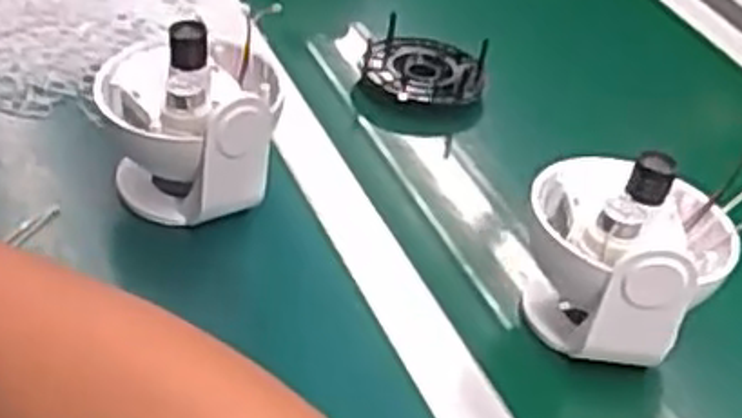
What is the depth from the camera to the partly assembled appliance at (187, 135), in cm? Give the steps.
Edge pixels: (187, 19), (187, 226)
True size across the line of sight ≈ 13.2 cm
Size in pixels = 226 − 19 = 207 px
Focal length ≈ 1110 px
Distance from the camera = focal length × true size ÷ size in pixels = 1110 × 13.2 ÷ 207 = 70.8 cm
